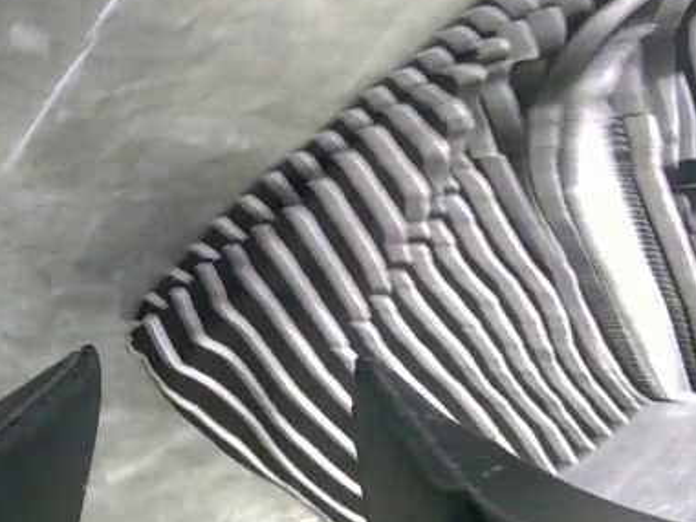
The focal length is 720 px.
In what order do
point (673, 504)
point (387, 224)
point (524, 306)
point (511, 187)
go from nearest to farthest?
point (387, 224)
point (511, 187)
point (524, 306)
point (673, 504)

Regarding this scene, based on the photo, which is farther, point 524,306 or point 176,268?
point 524,306

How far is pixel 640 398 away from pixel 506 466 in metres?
0.239

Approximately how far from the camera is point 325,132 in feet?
0.657

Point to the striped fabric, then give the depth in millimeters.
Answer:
[458, 262], 242 millimeters

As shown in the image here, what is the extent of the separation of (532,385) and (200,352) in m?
0.141

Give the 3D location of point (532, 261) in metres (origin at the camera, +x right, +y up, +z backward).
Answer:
(0.062, 0.000, -0.254)

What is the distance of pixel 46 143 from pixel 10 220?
0.021 metres

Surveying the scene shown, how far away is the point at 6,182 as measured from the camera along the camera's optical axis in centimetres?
16.4

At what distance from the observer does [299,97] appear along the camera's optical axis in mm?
200

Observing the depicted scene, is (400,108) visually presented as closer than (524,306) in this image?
Yes

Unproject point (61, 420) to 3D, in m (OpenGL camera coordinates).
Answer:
(-0.048, -0.027, -0.115)

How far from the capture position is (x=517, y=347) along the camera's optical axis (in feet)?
0.886

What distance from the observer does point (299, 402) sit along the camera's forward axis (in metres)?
0.218

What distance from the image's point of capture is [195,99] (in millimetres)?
182

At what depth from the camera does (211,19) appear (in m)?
0.176

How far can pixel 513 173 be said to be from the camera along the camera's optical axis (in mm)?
233

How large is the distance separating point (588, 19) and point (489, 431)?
0.492ft
